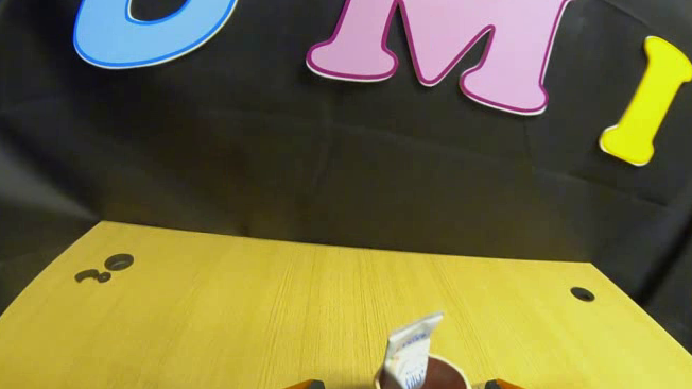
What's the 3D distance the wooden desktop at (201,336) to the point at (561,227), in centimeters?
The distance is about 64.0 cm.
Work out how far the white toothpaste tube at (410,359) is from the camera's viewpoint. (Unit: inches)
8.2 in or so.
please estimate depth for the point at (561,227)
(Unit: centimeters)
It's roughly 55.5 cm from the lens.
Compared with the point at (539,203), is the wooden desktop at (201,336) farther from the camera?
Nope.
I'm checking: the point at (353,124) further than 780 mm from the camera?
Nope.
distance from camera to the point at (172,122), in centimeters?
Around 46.4 cm.
